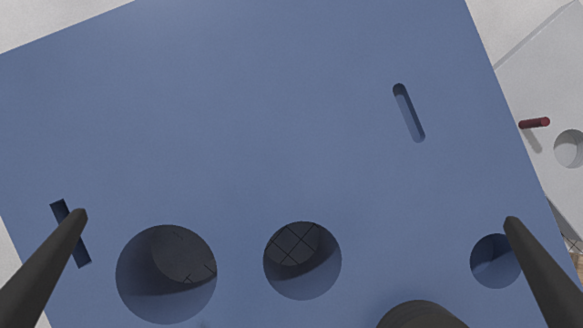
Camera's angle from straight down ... 5°
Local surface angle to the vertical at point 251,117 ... 90°
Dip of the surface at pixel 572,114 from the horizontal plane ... 0°
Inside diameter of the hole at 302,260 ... 1 in
